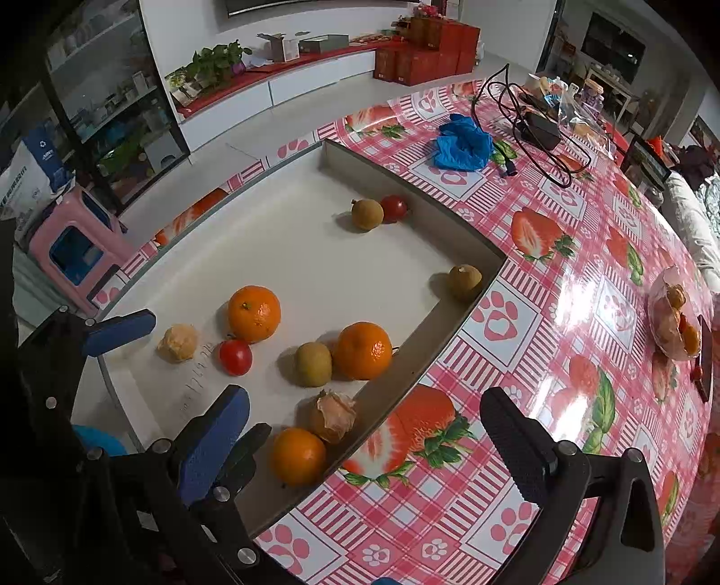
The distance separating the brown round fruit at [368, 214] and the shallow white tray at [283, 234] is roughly 76 mm.
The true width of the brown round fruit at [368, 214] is 26 mm.
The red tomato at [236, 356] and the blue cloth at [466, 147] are 340 mm apart.
